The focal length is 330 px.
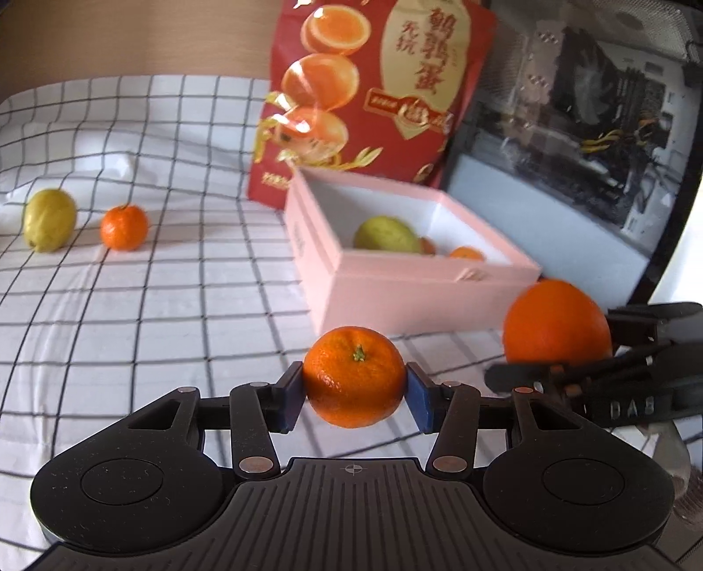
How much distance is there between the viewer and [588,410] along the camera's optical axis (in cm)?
11.5

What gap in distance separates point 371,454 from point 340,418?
0.150 ft

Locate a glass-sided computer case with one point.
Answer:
(572, 132)

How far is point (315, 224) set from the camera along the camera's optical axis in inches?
9.56

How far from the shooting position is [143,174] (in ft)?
1.024

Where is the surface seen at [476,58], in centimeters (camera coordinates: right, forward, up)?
(16.7, 33.9, 31.2)

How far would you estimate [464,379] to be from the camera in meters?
0.223

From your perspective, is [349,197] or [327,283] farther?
[349,197]

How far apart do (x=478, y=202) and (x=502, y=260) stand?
0.135m

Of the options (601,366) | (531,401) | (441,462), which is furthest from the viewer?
(601,366)

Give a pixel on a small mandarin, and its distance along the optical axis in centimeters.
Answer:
[356,376], 12.7 centimeters

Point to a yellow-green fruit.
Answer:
[48, 218]

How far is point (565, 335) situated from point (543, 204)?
9.09 inches

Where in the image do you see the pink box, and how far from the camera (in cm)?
(396, 299), 22.5 cm

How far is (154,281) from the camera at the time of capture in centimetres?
22.8

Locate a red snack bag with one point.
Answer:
(374,95)

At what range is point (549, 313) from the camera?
160mm

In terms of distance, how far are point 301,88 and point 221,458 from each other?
0.367 metres

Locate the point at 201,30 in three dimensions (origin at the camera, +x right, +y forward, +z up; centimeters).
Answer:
(-19.8, 29.4, 33.9)

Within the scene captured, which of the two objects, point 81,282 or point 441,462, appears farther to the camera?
point 81,282

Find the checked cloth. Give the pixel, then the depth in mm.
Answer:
(132, 308), 197 mm

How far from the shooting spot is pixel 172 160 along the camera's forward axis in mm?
335

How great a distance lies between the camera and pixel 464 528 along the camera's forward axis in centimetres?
4.2
